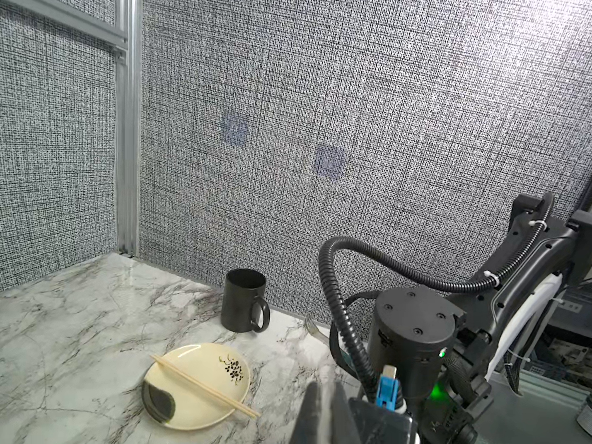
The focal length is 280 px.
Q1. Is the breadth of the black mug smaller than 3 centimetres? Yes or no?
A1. no

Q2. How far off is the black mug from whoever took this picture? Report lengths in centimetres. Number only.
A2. 53.0

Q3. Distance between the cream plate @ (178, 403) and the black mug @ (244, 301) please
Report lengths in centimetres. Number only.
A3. 18.4

